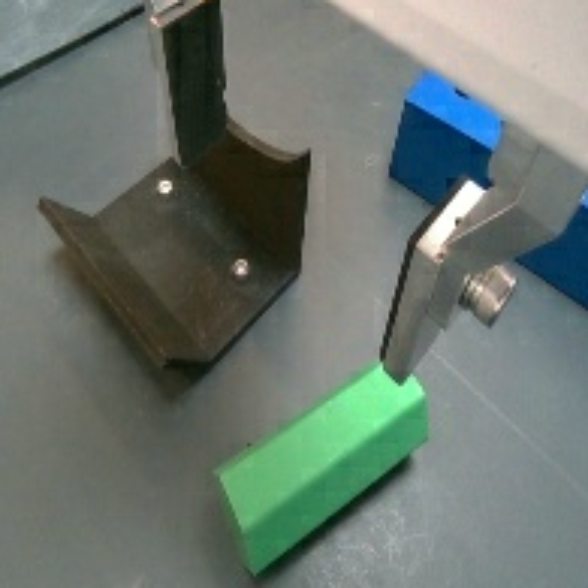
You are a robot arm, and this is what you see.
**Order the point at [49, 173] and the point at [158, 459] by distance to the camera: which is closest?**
When the point at [49, 173] and the point at [158, 459] are compared by distance to the camera, the closer is the point at [158, 459].

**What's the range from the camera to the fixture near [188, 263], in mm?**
The distance between the lens and the fixture near [188, 263] is 293 millimetres.

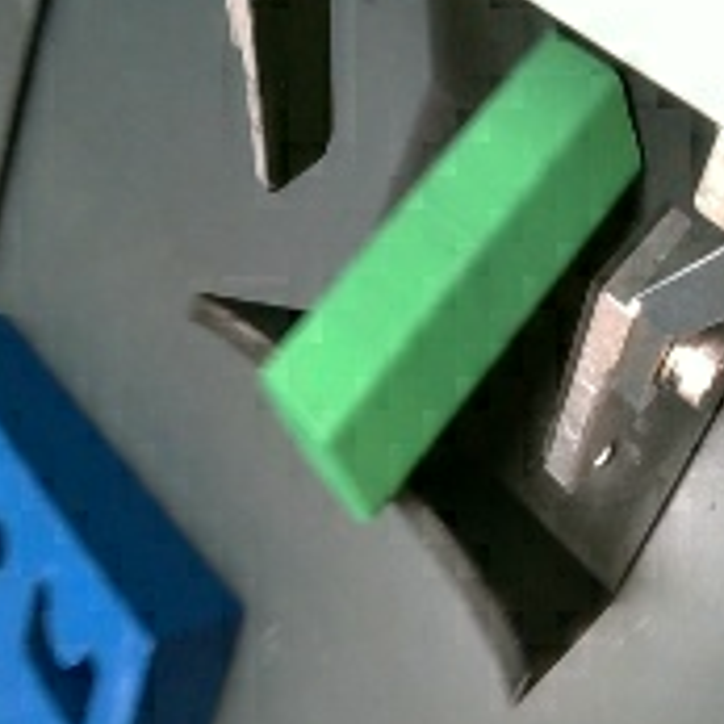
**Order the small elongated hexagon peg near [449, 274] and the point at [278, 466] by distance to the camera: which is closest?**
When the small elongated hexagon peg near [449, 274] and the point at [278, 466] are compared by distance to the camera, the closer is the small elongated hexagon peg near [449, 274].

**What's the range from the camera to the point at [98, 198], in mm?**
The distance between the lens and the point at [98, 198] is 346 millimetres.

